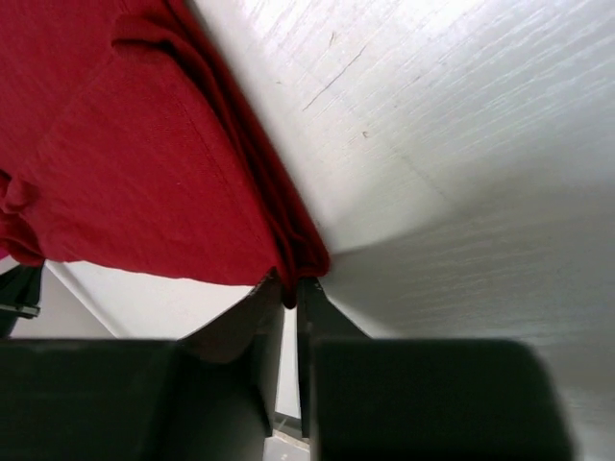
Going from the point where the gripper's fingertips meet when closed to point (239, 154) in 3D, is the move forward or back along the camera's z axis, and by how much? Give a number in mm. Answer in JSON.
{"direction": "back", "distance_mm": 31}

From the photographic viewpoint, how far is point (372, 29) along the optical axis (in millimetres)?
76

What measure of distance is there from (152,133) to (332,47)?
0.092 meters

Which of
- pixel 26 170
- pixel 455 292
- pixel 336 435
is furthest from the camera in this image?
pixel 26 170

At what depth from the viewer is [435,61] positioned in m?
0.072

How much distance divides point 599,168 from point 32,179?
1.133ft

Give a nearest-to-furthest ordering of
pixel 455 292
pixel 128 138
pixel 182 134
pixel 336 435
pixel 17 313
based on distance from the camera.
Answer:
pixel 336 435 → pixel 455 292 → pixel 182 134 → pixel 128 138 → pixel 17 313

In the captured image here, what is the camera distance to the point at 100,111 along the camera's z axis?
160 mm

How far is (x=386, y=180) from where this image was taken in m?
0.098

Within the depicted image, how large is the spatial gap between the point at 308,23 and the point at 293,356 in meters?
0.184

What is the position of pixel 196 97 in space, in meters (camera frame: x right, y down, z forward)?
(-0.033, -0.042, 0.113)

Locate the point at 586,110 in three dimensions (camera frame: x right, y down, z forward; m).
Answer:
(0.047, -0.021, 0.063)

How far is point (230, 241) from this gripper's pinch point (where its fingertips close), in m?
0.033

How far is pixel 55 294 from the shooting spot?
79.9cm

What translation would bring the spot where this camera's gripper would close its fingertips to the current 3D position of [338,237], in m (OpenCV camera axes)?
(0.017, -0.016, -0.024)

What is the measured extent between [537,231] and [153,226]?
0.185 metres

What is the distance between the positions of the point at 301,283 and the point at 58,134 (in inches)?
6.83

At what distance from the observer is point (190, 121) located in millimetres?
126

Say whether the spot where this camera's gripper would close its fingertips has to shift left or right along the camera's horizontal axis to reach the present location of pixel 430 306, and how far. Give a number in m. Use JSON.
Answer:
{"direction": "right", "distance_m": 0.045}

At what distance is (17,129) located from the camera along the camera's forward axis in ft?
0.824

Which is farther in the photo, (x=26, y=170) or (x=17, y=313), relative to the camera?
(x=17, y=313)

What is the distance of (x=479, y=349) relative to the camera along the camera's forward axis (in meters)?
0.034

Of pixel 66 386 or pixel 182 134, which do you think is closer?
pixel 66 386

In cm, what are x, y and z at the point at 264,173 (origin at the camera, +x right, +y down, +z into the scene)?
(-1.4, -2.0, 12.1)

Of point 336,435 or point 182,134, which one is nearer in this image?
point 336,435

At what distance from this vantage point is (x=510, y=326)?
103 millimetres

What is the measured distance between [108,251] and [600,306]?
0.301 metres
